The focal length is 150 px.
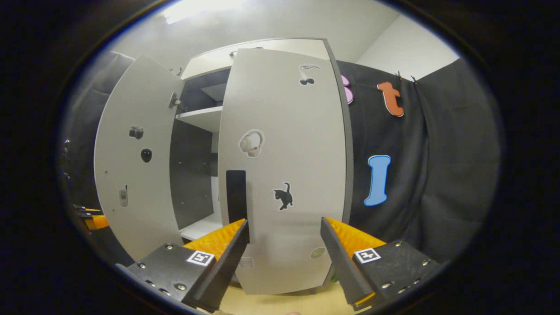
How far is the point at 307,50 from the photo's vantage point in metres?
0.334

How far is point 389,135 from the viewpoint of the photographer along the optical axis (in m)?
0.662

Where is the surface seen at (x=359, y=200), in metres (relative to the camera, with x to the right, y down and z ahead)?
(0.447, 0.277, 0.708)

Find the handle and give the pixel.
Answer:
(237, 195)

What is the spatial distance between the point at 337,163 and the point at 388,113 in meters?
0.706

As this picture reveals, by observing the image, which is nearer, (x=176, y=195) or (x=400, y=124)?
(x=176, y=195)

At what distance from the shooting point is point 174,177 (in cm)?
38.5

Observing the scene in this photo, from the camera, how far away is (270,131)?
0.274 metres

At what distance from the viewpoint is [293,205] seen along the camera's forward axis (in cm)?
27.4

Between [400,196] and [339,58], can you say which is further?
[339,58]

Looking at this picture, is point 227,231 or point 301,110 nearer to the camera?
point 227,231

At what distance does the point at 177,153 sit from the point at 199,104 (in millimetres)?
236

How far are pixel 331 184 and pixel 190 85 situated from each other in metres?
0.588

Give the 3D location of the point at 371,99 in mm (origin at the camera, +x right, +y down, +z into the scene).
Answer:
(522, -380, 667)

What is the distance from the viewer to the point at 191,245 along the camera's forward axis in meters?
0.079

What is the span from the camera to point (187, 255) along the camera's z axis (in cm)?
6.0

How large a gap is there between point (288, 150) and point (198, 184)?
1.465 feet

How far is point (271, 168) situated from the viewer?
0.890 ft
